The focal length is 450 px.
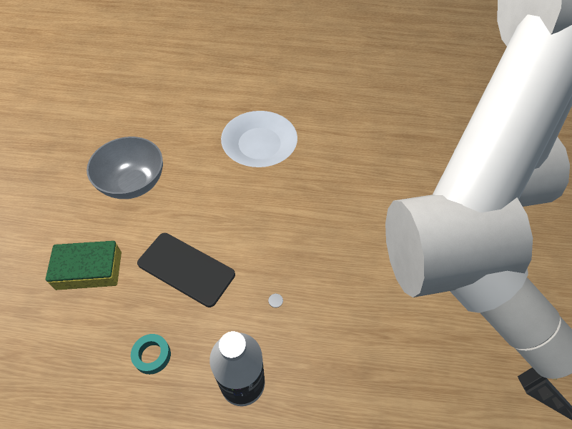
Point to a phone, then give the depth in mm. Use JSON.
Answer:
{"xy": [186, 269], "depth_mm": 748}

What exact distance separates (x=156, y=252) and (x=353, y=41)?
2.298ft

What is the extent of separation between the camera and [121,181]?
2.794ft

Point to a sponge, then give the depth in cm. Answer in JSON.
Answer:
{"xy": [84, 265], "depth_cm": 71.6}

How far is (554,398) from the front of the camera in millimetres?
534

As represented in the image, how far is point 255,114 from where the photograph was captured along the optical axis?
0.936 m

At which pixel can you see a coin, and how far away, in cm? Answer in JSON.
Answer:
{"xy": [275, 300], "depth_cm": 72.7}

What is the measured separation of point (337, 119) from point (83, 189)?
1.710 ft

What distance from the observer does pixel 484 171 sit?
45.2 centimetres

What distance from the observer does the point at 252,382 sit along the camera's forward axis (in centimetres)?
55.8

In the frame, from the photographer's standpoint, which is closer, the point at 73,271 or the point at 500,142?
the point at 500,142

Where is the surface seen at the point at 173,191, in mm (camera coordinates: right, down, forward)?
(-209, -43, 846)

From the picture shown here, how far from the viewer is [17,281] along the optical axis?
742 mm

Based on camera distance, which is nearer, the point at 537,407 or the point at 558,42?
the point at 558,42

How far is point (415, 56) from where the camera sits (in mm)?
1074

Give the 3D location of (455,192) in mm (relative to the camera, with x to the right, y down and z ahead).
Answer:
(172, -22, 463)

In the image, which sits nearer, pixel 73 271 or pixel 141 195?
pixel 73 271

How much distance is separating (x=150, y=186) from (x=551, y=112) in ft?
2.020

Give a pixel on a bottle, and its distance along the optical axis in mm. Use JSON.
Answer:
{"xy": [238, 368], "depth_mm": 527}

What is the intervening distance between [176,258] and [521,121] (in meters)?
0.545

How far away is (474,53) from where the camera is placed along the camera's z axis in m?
1.083
